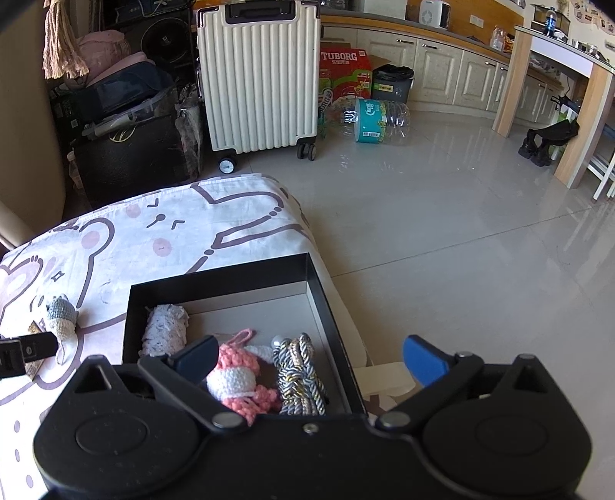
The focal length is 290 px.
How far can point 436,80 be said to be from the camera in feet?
4.172

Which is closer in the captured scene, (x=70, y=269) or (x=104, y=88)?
(x=70, y=269)

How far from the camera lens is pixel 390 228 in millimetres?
697

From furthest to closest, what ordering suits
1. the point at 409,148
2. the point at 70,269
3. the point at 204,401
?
the point at 409,148 > the point at 70,269 > the point at 204,401

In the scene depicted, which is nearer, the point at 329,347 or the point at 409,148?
the point at 329,347

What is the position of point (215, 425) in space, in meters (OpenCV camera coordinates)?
(-0.021, 0.034, 0.052)

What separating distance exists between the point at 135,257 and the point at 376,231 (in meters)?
0.532

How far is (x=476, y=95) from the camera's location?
1.385 m

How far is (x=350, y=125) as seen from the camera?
1.004 metres

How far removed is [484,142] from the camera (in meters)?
1.185

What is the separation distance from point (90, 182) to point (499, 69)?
2.263 metres

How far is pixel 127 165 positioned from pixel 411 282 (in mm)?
815

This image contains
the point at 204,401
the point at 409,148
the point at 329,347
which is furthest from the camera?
the point at 409,148

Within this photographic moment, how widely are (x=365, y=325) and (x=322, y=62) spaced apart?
39.16 inches

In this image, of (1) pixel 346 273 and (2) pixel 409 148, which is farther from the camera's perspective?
(2) pixel 409 148

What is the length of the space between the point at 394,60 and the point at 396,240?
3.661 ft

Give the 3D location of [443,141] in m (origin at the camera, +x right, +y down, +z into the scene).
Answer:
(0.590, -0.570, 1.116)

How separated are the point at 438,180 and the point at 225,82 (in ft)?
2.436

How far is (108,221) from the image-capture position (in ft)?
1.415

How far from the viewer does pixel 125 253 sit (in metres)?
0.386

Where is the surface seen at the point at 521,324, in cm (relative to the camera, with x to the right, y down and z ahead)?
(47.4, 13.0, 52.0)

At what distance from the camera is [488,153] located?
1.101m

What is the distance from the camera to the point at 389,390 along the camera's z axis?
0.944 ft
